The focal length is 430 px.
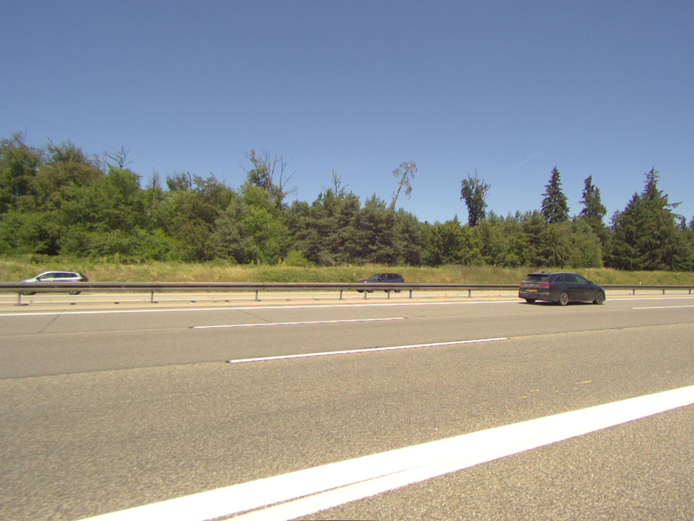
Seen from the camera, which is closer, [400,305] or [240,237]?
[400,305]

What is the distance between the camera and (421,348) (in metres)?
7.58

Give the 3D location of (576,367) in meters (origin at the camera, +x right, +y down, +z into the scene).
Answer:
(3.42, 1.53, 6.42)

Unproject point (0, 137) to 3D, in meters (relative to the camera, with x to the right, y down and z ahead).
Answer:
(-52.77, -17.89, 64.16)

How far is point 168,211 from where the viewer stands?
77901 mm

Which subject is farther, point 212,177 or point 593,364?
point 212,177

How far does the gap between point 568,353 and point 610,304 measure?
12843 millimetres

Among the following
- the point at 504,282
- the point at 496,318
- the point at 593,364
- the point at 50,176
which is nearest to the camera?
the point at 593,364

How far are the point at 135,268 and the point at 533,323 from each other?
3441cm

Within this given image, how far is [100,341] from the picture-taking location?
7431 millimetres

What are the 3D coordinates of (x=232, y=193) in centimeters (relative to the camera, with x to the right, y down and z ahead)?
(-1969, -1109, 7313)

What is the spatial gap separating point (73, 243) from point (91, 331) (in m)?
51.4

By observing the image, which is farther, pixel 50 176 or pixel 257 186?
pixel 257 186

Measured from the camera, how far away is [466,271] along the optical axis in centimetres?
5318

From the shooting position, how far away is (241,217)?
193 feet

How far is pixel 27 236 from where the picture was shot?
167 ft

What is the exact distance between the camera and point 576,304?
1733 centimetres

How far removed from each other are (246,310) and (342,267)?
34.1 metres

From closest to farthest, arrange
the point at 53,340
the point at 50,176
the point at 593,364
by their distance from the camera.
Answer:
the point at 593,364 < the point at 53,340 < the point at 50,176

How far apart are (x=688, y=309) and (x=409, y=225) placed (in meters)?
58.2

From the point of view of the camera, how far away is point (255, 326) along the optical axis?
9.70 m

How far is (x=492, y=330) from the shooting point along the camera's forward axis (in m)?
9.90

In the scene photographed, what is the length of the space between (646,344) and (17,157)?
8366 centimetres
